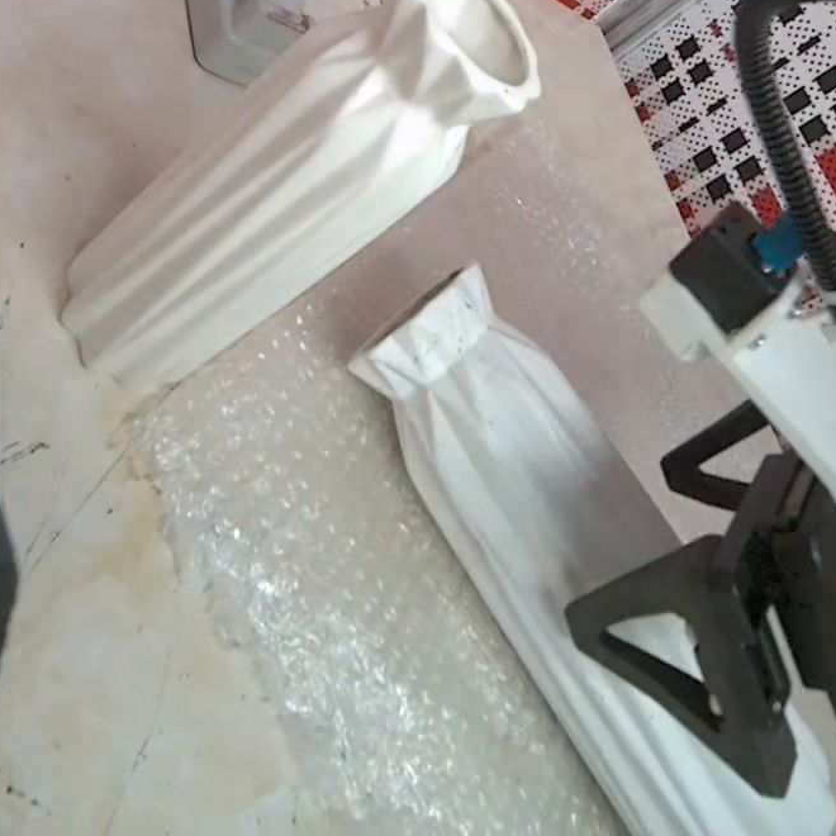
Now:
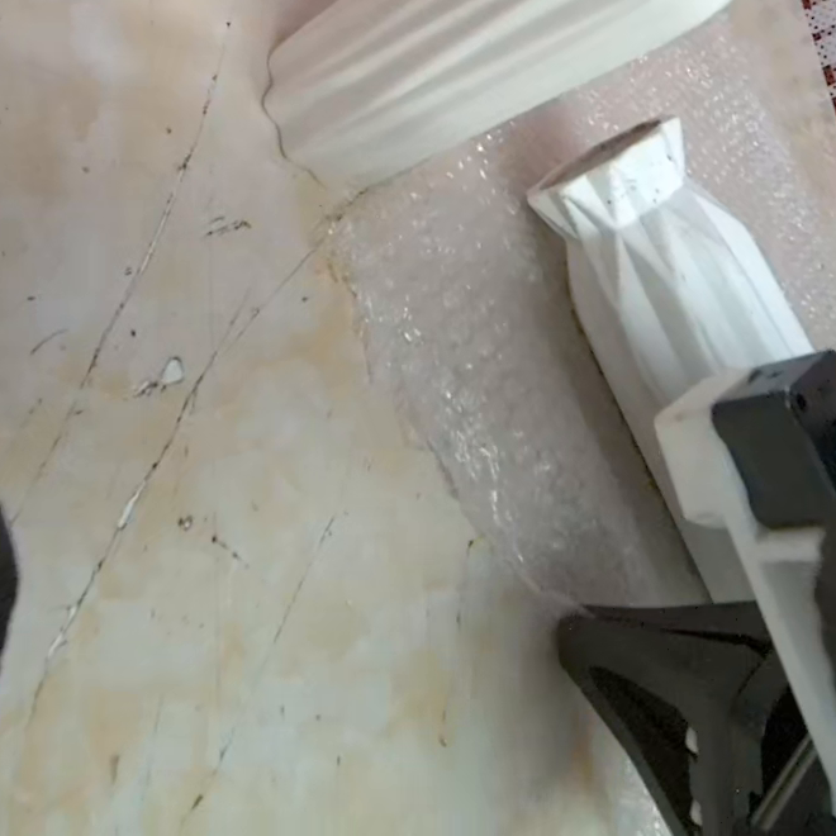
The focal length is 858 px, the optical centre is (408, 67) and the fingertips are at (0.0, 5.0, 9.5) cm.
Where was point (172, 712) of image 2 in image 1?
out of view
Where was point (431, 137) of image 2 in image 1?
[221, 327]
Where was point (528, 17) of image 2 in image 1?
[272, 214]
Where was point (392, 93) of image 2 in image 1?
[172, 293]
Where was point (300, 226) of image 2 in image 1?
[103, 435]
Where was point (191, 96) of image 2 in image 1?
out of view
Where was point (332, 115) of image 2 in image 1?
[125, 320]
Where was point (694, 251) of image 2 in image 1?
[499, 395]
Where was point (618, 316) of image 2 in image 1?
[438, 471]
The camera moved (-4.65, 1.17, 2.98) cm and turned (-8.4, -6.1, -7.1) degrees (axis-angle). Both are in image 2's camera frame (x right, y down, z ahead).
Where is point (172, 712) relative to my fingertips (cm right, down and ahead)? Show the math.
Same point in image 1: out of view, so can't triangulate
Depth ≈ 20.4 cm
Right of the camera ≈ -5.6 cm
Down from the camera ≈ 14.4 cm
From the fingertips = (right, down, depth) - fingertips = (-5.6, 14.4, 20.4) - (0.0, 5.0, 9.5) = (-5.6, 9.4, 10.9) cm
Would closing now pinch that exact spot? no
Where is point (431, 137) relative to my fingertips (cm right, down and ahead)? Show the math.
Same point in image 1: (221, 327)
Lens distortion: small
Corrected for the turn = (221, 327) rotated by (8.4, 6.1, 7.1) degrees = (298, 173)
Shift in x = 298 - 431 = -133 px
Pixels from centre = 298 - 408 = -110 px
Depth = (focal length · move right - pixels from centre · move ahead) / shift = (858 · (-4.65) - (-110) · 2.98) / (-133) = (-3989.7 - (-327.8)) / (-133) = -3661.9 / (-133) = 27.5 cm
Right of the camera = (x - centre x) · depth / focal length = (431 - 408) · 27.5 / 858 = 0.7 cm
Down from the camera = (y - centre y) · depth / focal length = (137 - 67) · 27.5 / 858 = 2.2 cm
From the fingertips = (right, down, depth) - fingertips = (0.7, 2.2, 27.5) - (0.0, 5.0, 9.5) = (0.7, -2.8, 18.0) cm
Would closing now pinch that exact spot? no
